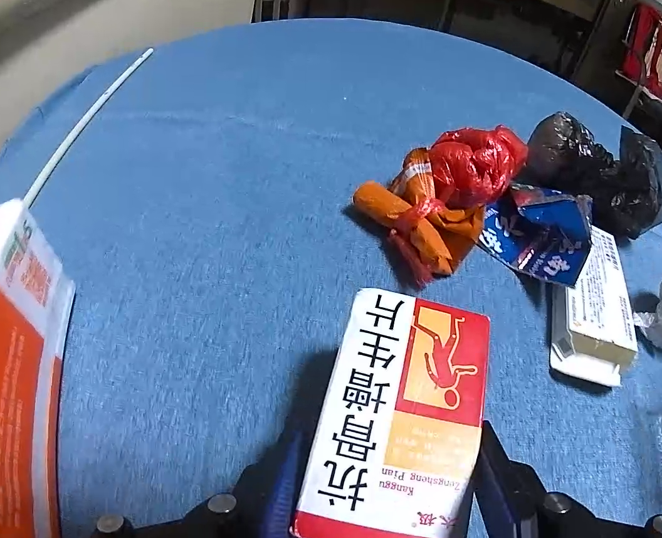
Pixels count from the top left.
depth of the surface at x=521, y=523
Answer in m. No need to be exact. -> about 0.06 m
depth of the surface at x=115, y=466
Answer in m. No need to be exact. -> about 0.12 m
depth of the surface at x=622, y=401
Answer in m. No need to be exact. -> about 0.15 m
